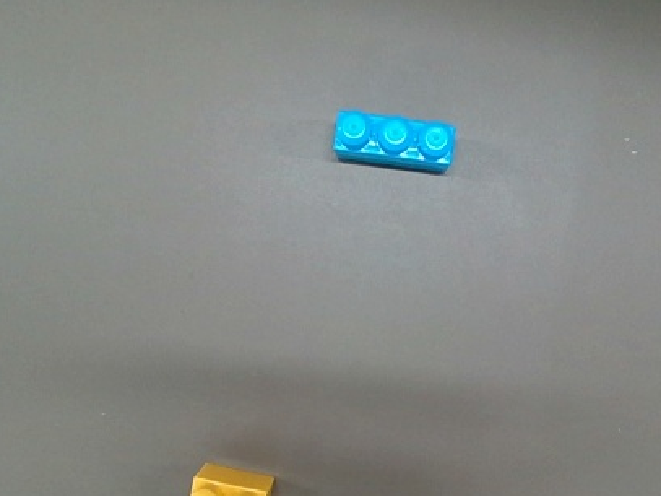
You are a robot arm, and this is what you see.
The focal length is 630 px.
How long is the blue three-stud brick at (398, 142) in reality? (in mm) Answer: approx. 93 mm
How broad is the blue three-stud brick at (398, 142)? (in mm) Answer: approx. 39 mm
